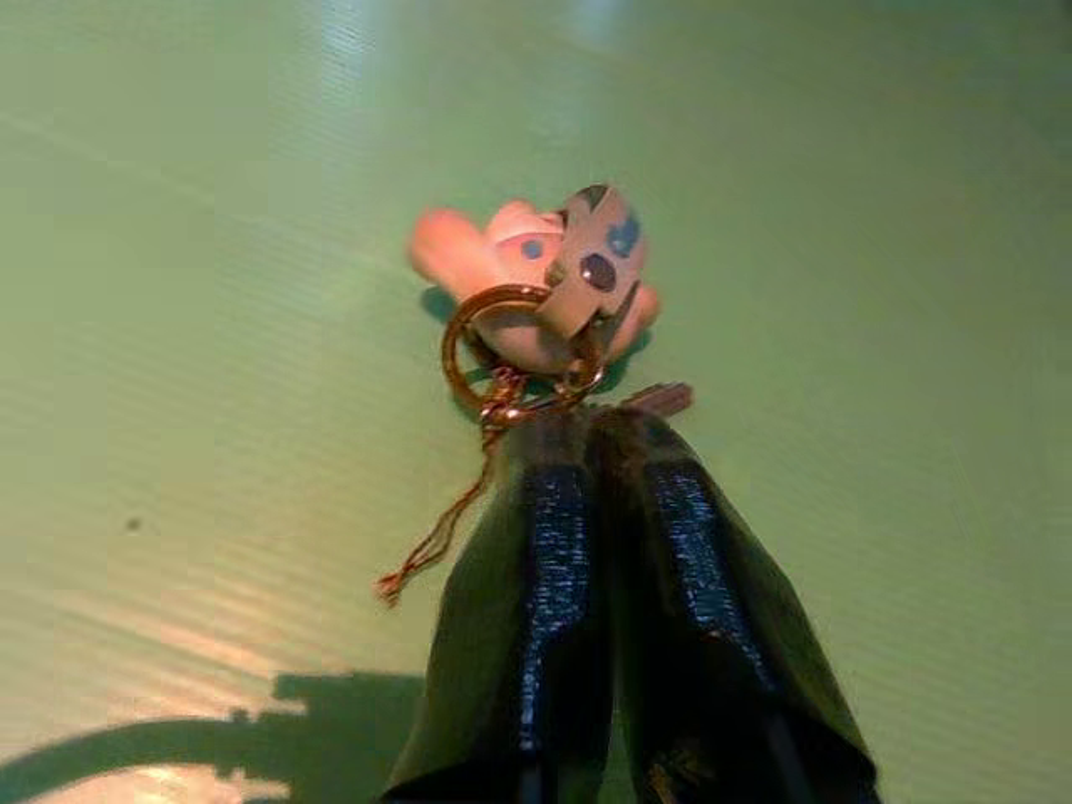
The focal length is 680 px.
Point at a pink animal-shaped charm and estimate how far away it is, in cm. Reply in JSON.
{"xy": [582, 252], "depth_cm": 11.9}
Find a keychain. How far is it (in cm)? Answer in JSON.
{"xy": [553, 297], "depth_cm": 11.6}
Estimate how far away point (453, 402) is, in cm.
12.9
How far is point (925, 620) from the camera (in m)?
0.127
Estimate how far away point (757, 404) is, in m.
0.145
